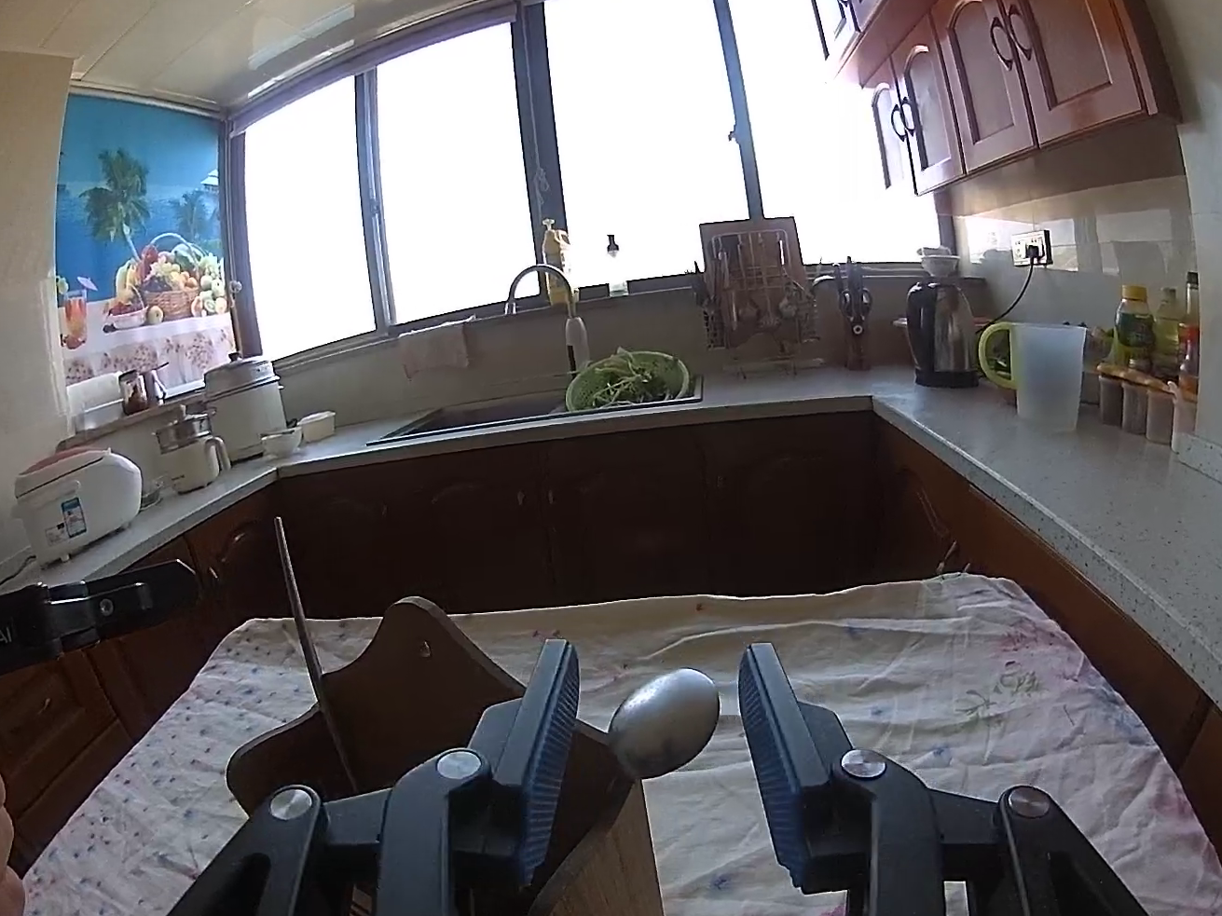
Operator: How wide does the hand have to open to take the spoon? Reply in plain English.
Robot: I'd say 1.3 inches.
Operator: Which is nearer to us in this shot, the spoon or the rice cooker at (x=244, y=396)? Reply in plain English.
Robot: Looks like the spoon.
